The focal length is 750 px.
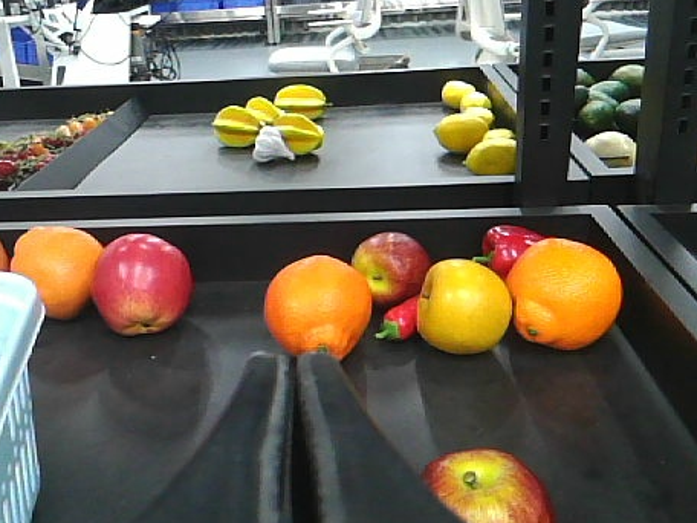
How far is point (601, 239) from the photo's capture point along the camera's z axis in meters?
0.767

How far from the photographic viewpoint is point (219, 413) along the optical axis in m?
0.611

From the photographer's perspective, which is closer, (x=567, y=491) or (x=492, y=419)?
(x=567, y=491)

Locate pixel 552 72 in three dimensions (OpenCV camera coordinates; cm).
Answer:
(20.8, -19.3, 77.5)

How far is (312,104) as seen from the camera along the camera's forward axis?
4.829 feet

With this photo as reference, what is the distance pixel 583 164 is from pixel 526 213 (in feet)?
0.595

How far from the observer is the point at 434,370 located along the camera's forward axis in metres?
0.659

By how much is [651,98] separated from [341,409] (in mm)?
808

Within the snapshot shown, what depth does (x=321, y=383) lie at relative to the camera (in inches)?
4.13

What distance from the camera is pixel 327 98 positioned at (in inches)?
62.86

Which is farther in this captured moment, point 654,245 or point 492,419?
point 654,245

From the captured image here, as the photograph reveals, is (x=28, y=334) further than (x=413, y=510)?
Yes

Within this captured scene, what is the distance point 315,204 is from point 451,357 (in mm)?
309

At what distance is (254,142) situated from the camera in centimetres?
133.4

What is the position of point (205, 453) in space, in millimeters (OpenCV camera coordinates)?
(-16, 22, 86)

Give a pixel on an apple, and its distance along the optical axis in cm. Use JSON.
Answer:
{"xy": [492, 502], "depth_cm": 41.3}

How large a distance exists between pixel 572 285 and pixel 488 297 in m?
0.070

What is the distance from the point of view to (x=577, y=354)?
67.4cm
